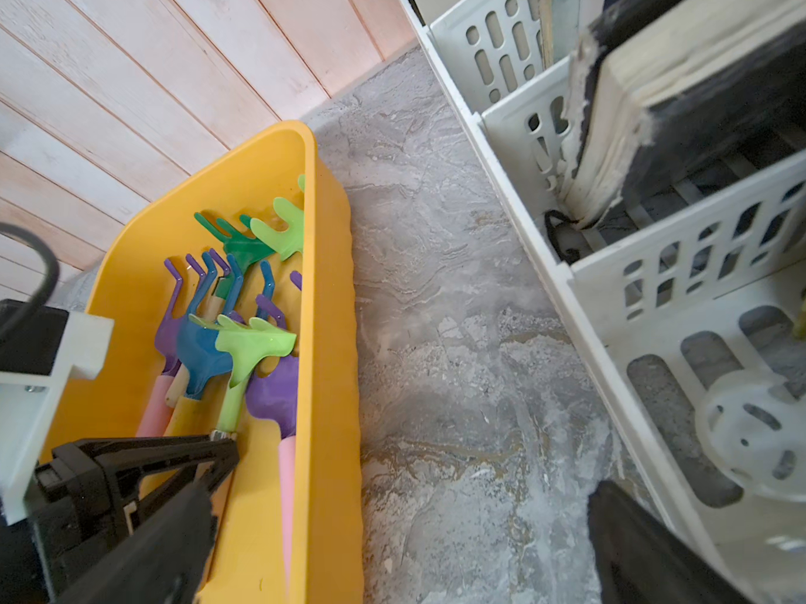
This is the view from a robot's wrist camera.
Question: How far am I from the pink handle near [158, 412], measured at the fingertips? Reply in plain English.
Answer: From the fingertips, the distance to the pink handle near [158, 412] comes to 28.2 cm.

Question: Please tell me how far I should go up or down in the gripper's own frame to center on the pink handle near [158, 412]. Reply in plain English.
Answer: In the end effector's frame, the vertical correction needed to align with the pink handle near [158, 412] is 13.0 cm down.

